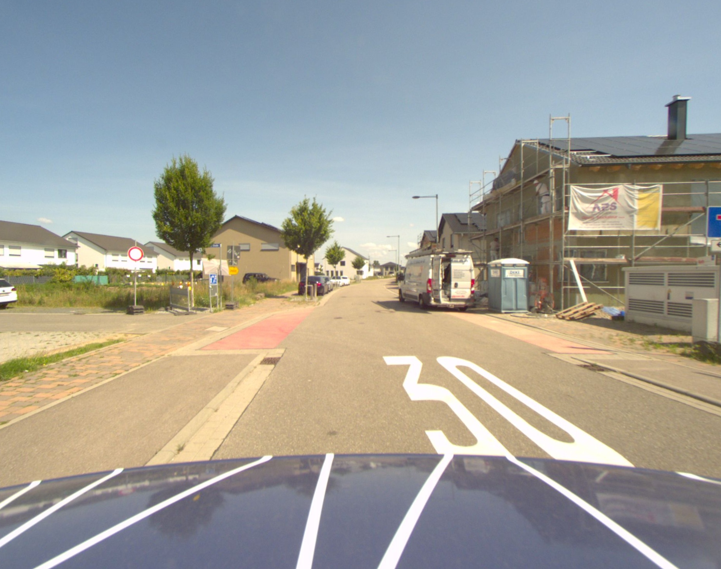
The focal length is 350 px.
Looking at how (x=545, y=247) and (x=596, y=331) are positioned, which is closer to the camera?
(x=596, y=331)

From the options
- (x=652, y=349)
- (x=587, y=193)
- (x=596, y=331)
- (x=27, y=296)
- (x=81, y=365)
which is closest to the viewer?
(x=81, y=365)

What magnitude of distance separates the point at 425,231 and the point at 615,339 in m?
43.0

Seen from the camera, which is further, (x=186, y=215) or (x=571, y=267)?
(x=571, y=267)

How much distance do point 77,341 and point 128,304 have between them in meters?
8.99

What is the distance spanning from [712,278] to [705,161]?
9342 mm

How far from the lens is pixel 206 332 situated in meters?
10.1

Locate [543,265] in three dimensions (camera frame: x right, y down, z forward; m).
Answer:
(7.85, -0.82, 16.11)

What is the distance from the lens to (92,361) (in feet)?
20.9

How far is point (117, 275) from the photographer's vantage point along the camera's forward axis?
4353 cm

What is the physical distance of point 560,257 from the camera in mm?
16652

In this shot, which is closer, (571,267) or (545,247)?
(571,267)

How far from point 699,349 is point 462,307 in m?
7.54

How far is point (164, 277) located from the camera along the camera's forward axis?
5444 cm

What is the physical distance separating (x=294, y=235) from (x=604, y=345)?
1621 cm

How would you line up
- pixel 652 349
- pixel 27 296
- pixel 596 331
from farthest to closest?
pixel 27 296, pixel 596 331, pixel 652 349

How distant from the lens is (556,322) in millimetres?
13213

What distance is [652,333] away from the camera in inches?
418

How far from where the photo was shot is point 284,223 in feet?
70.5

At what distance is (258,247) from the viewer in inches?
1697

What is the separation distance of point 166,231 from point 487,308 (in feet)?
47.8

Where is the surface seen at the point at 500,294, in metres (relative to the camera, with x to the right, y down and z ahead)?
(5.53, 0.39, 14.76)

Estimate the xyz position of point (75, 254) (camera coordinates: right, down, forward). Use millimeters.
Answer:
(-44620, -4630, 50925)
